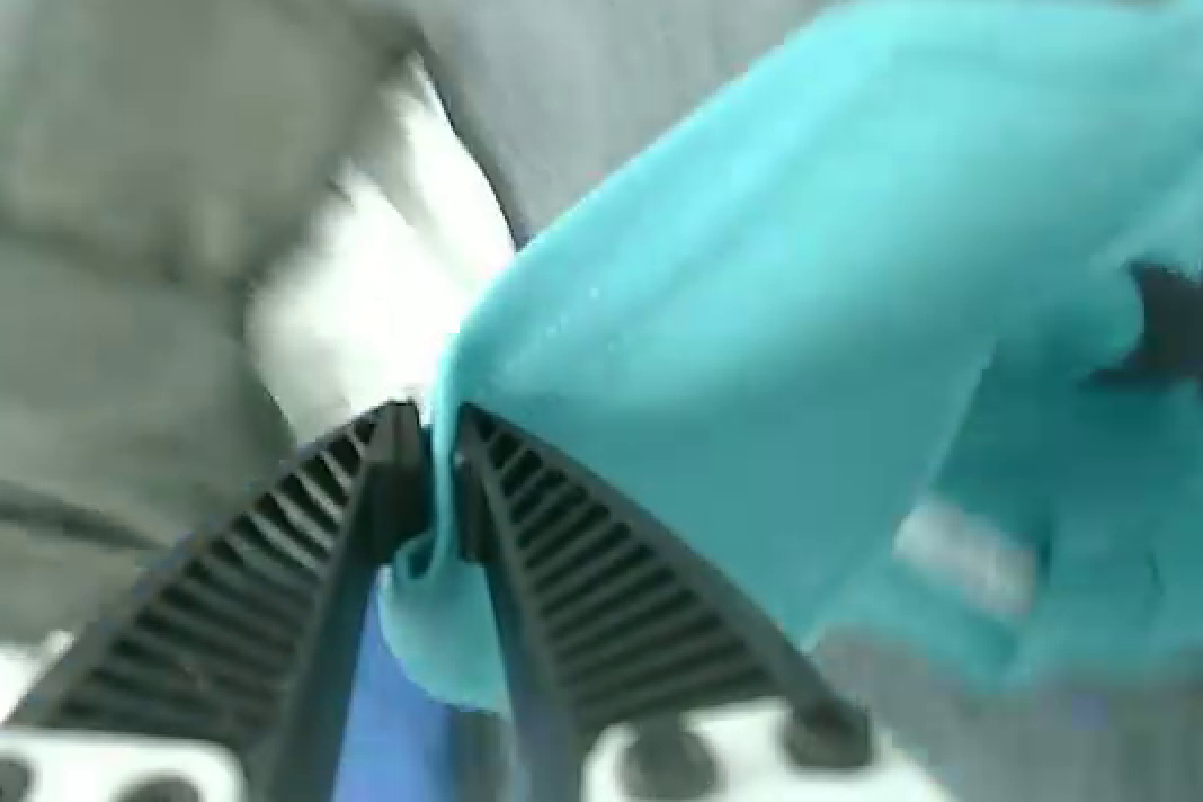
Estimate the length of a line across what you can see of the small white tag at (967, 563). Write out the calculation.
Physical size ≈ 1.5 cm
Edge pixels: (953, 587), (991, 525)
Size in pixels = √((991 − 953)² + (587 − 525)²) = 73 px
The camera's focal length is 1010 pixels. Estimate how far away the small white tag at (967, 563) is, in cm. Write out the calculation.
Distance = focal length × physical size / size in pixels = 1010 × 1.5 / 73 = 20.8 cm
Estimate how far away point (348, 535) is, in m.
0.104
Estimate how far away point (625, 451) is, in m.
0.155
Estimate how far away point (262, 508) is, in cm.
10.8
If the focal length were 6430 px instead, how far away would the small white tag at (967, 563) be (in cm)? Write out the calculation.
Distance = focal length × physical size / size in pixels = 6430 × 1.5 / 73 = 132.1 cm
